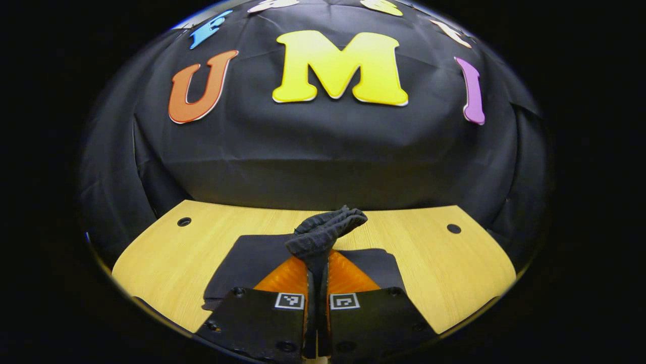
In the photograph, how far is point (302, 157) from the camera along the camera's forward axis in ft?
1.19

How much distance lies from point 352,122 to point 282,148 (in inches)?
6.57

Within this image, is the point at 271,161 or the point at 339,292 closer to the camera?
the point at 339,292

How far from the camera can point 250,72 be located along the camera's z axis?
0.851 ft

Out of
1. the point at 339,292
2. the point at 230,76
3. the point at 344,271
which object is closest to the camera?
the point at 339,292

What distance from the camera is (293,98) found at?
0.29m

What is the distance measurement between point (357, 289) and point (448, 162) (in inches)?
16.36

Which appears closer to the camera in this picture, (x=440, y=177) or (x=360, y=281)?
(x=360, y=281)

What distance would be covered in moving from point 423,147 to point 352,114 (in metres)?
0.20

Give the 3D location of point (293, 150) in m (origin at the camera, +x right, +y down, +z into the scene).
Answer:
(-0.064, -0.087, 0.354)

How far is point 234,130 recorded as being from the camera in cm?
33.0

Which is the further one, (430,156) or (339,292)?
(430,156)

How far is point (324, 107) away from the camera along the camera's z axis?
0.30 meters

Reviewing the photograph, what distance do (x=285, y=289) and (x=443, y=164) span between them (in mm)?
449

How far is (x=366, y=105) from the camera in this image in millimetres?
296

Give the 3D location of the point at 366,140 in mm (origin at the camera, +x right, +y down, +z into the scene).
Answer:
(98, -109, 332)

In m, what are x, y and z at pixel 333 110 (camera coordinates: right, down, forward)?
(0.024, -0.173, 0.304)

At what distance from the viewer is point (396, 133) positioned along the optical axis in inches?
12.57

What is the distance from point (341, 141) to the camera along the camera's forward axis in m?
0.34

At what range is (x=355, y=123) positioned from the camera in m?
0.31

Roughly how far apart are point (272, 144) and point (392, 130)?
27.4 cm

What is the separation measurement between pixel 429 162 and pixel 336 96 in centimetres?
29.3

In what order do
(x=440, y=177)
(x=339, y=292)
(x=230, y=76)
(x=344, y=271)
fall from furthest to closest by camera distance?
(x=440, y=177) > (x=230, y=76) > (x=344, y=271) > (x=339, y=292)
